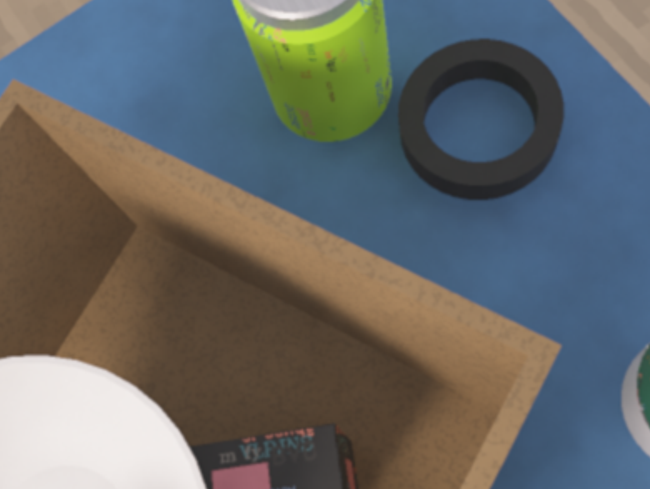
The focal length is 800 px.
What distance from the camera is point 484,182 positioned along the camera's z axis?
1.699 feet

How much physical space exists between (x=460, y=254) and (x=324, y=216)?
0.10 metres

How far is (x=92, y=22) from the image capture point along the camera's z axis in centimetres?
63.7

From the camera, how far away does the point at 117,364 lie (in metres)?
0.53

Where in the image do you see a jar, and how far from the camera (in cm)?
(314, 17), 44.2 cm

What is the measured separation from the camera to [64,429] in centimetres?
40.8

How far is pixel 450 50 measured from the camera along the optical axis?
55.5cm

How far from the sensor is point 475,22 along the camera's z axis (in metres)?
0.59

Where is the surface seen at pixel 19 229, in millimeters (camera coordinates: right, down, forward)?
(-172, -8, 453)

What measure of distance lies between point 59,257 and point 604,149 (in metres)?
0.36

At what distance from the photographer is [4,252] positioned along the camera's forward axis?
0.45m

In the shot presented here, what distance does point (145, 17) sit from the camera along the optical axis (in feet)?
2.07

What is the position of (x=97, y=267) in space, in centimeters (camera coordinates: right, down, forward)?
(-15.4, 1.6, 54.2)
